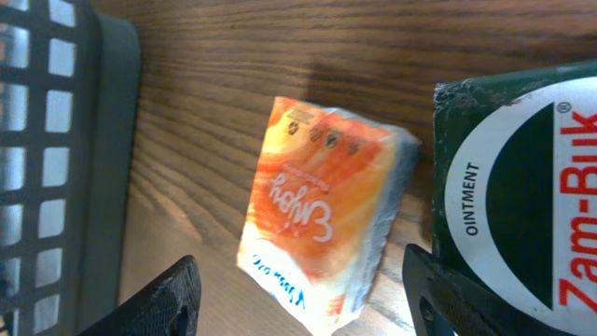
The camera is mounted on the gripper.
Input: The green Zam-Buk ointment box seen at 522,197 within 3 cm of the fingers' ends? Write 1 for yes and 0 for no.
Output: 0
